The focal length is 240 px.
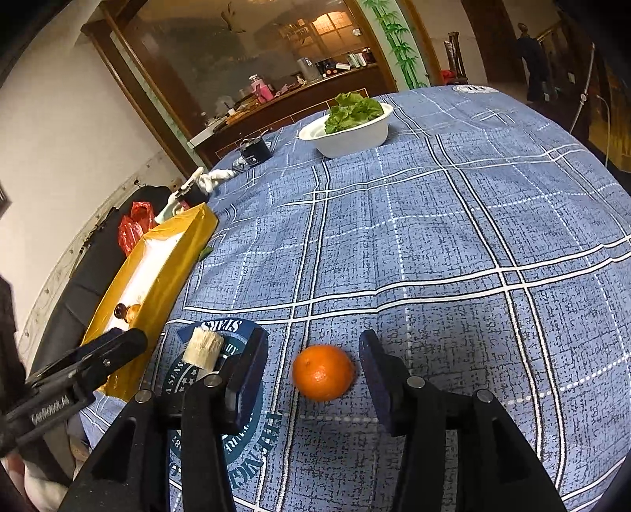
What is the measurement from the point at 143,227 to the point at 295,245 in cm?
92.7

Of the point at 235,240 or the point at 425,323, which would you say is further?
the point at 235,240

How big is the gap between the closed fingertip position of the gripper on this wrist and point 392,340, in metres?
0.047

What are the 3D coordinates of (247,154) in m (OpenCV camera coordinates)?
(-0.139, -0.251, 0.465)

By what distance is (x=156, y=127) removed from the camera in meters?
1.213

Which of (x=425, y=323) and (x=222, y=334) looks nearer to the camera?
(x=425, y=323)

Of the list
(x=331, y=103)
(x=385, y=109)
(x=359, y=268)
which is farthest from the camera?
(x=331, y=103)

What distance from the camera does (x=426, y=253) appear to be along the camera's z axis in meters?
0.164

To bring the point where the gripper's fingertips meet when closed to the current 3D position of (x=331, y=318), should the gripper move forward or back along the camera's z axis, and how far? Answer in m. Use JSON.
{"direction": "forward", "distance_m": 0.035}

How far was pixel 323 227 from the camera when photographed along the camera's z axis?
0.779 ft

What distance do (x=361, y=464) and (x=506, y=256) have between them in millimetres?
160

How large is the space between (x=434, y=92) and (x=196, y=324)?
639 mm

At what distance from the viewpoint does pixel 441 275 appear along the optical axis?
14.6 cm

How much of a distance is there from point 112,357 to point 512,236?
28.7 cm

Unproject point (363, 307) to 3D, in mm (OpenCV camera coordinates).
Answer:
(34, 24, 159)

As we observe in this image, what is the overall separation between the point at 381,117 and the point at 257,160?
11.76 inches

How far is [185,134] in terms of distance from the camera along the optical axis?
1.234m

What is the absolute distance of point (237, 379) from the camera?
7.7 cm

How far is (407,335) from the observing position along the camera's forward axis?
0.131m

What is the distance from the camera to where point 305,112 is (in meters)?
1.015

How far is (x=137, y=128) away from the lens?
4.125ft

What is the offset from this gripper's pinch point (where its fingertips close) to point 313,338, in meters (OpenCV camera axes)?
(0.000, 0.009, 0.032)

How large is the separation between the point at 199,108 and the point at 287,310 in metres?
1.727

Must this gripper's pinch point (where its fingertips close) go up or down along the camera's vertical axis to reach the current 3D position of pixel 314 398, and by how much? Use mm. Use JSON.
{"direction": "down", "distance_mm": 34}

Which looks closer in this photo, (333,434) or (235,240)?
(333,434)

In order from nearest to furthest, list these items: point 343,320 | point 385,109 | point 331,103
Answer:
point 343,320 < point 385,109 < point 331,103

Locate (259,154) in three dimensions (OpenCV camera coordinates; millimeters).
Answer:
(-111, -250, 465)
